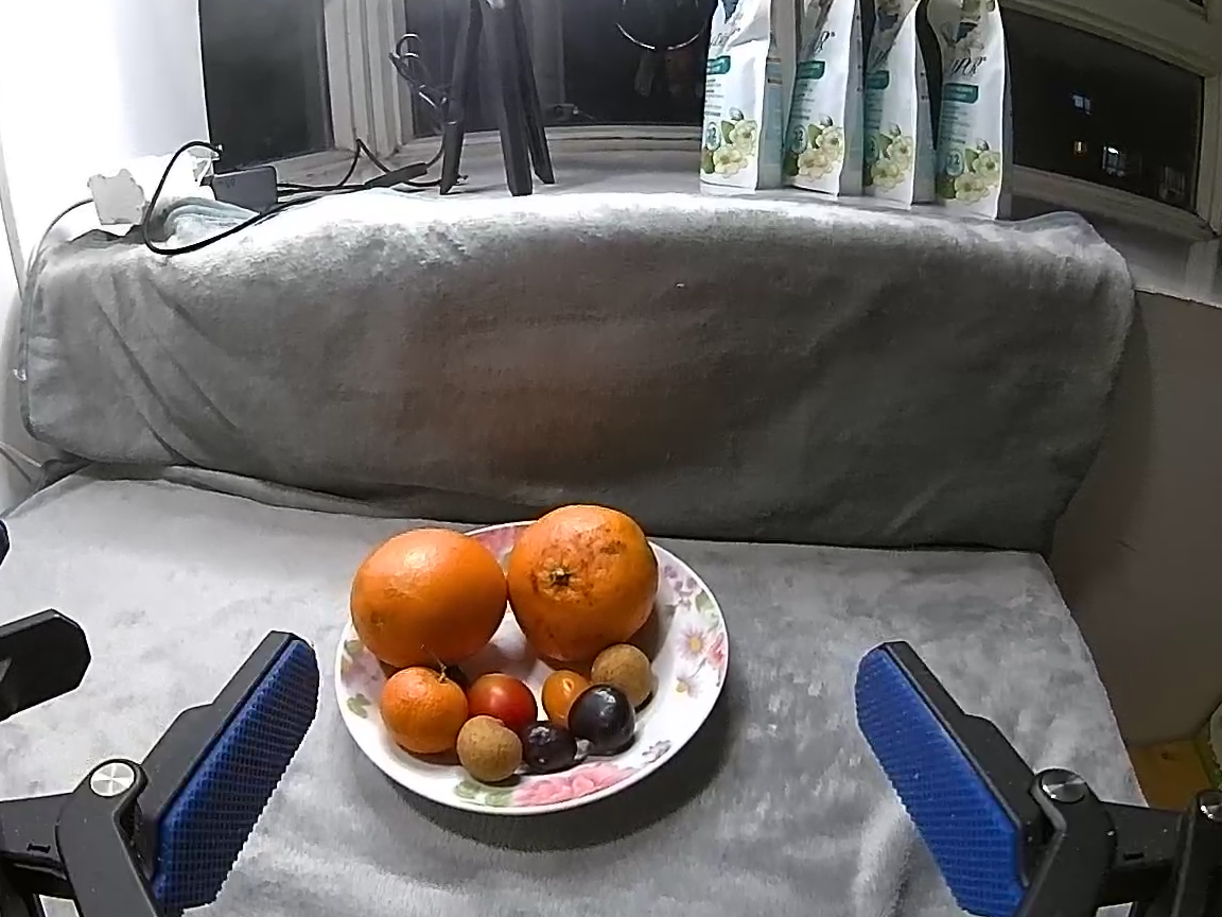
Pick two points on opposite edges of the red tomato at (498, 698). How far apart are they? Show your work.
Real size: about 3.0 cm
Opposite edges: (470, 688), (537, 712)
Size in pixels = sqrt((537 - 470)^2 + (712 - 688)^2) = 71 px
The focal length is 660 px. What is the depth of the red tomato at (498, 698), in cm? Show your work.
Distance = focal length * real size / size in pixels = 660 * 3.0 / 71 = 27.9 cm
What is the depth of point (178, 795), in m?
0.07
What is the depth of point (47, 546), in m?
0.39
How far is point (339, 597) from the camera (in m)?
0.36
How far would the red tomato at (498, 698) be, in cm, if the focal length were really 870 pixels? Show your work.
Distance = focal length * real size / size in pixels = 870 * 3.0 / 71 = 36.8 cm
